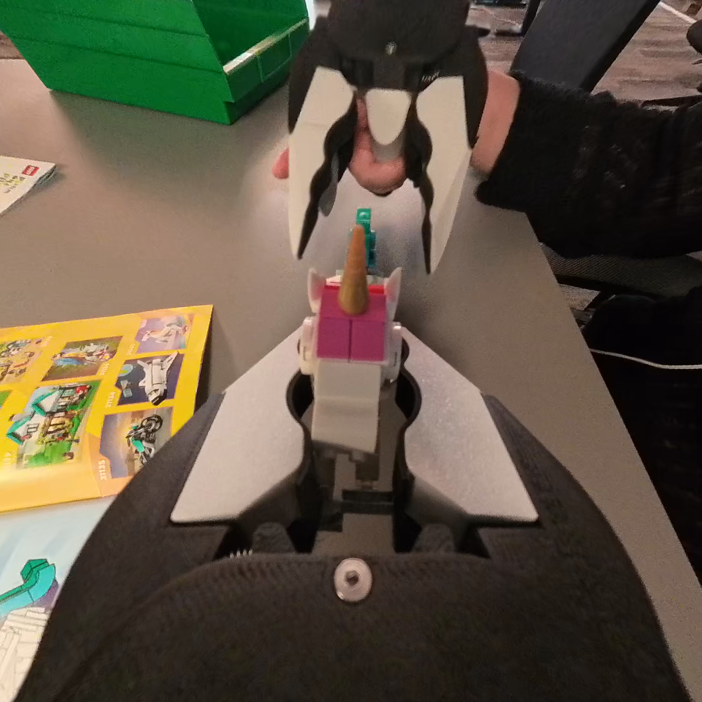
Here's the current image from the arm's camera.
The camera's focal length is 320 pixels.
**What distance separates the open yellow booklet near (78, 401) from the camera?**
That's 17.6cm.

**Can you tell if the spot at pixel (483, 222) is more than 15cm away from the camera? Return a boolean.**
true

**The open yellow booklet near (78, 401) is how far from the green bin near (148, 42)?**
Around 36.6cm, point to point.

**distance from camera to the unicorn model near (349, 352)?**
The depth is 7.6cm.

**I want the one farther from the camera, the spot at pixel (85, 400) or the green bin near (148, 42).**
I think the green bin near (148, 42).

